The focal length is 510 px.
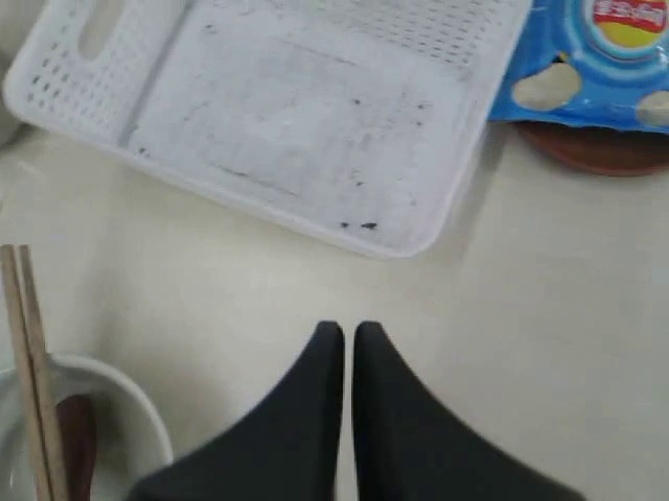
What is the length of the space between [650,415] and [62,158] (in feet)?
1.245

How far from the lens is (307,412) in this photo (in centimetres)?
7.7

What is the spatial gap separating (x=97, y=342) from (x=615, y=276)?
11.97 inches

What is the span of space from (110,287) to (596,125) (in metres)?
0.297

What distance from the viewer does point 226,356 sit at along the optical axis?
30.3 cm

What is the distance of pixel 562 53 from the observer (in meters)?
0.281

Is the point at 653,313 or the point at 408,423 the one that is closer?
the point at 408,423

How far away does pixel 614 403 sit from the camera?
28.3cm

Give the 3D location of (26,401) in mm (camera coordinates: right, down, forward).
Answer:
(-148, 83, 252)

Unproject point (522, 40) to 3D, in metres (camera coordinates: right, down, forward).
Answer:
(0.106, -0.107, 0.293)

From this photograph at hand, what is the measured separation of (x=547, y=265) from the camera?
29.9 centimetres

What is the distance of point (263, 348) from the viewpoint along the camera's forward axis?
0.302 m

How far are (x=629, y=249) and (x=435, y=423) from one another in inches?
10.67

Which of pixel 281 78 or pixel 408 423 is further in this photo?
pixel 281 78

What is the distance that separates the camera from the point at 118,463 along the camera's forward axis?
292 mm

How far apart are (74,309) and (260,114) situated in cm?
16.5

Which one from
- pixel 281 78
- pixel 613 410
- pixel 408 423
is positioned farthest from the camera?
pixel 281 78

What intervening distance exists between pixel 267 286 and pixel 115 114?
0.483 ft

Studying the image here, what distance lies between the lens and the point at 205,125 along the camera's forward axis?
1.080 feet

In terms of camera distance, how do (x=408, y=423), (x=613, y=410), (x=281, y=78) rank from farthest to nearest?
(x=281, y=78), (x=613, y=410), (x=408, y=423)

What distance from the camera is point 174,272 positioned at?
0.315 m

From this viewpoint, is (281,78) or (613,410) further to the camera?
(281,78)

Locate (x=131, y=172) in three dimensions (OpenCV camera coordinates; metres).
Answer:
(-0.128, -0.036, 0.328)
